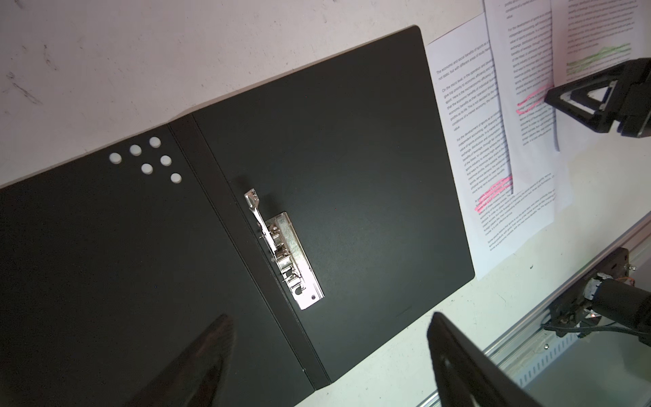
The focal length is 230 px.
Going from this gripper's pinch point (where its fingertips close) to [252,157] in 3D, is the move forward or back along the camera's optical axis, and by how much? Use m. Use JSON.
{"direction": "forward", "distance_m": 0.112}

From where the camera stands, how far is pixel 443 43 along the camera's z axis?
246 millimetres

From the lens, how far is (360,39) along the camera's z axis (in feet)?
0.72

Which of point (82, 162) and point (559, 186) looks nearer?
point (82, 162)

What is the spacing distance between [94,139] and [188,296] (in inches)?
5.51

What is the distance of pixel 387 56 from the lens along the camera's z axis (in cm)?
22.9

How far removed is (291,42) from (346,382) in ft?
1.17

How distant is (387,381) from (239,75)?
1.240ft

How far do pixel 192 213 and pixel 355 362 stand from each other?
24.6 centimetres

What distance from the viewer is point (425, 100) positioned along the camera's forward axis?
0.25 m

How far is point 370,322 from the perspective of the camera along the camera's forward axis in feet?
0.91

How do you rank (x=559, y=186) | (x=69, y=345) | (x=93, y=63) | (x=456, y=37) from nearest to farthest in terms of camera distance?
(x=93, y=63), (x=69, y=345), (x=456, y=37), (x=559, y=186)

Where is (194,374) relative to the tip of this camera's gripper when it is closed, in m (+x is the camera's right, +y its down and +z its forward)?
(-0.039, -0.002, -0.025)

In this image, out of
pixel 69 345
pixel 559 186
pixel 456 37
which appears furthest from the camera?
pixel 559 186

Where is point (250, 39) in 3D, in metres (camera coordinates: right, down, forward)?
(-0.065, -0.127, 0.192)

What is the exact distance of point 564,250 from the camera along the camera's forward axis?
0.38 m

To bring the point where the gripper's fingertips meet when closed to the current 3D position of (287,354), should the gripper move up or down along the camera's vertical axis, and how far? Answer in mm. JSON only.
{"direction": "down", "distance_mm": 108}

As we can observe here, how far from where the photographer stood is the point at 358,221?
0.25 meters

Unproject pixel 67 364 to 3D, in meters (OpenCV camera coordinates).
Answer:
(-0.216, 0.128, 0.189)

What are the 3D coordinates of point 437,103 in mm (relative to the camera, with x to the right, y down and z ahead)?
(125, -102, 256)

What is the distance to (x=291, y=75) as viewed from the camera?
204mm

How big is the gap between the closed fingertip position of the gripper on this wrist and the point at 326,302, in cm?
16.9

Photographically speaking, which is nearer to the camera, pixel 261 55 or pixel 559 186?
pixel 261 55

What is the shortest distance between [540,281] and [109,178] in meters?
0.57

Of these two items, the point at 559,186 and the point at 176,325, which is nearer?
the point at 176,325

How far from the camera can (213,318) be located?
0.22 metres

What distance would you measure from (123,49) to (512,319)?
1.867 ft
